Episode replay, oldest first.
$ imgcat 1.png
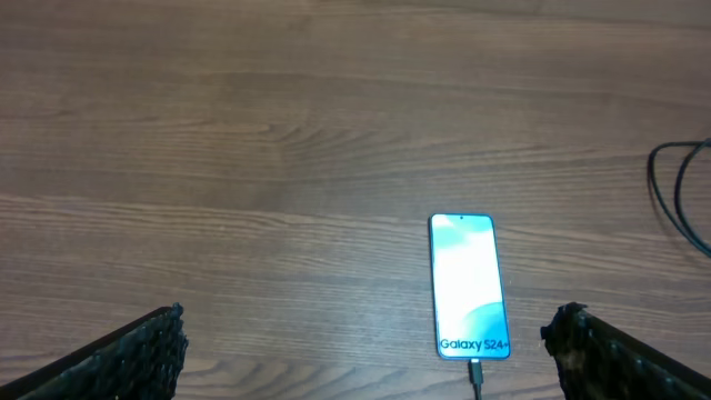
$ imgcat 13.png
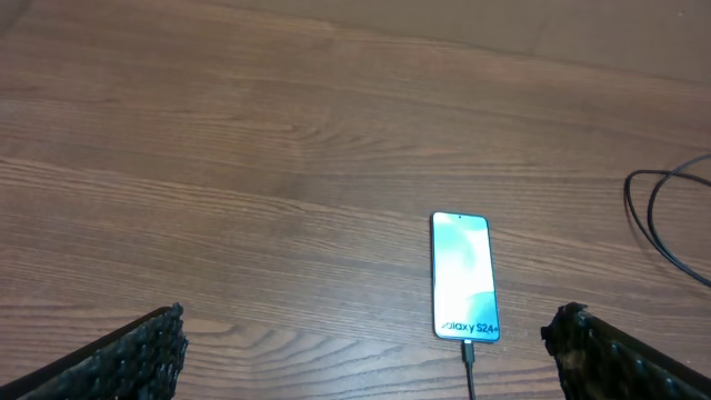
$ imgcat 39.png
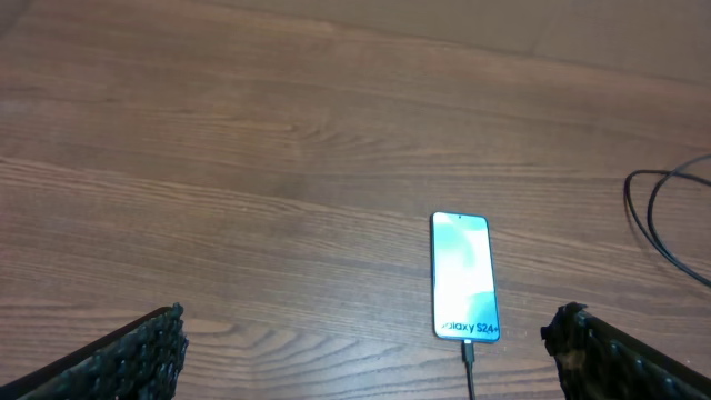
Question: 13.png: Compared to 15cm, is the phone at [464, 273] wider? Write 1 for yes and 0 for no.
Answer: 0

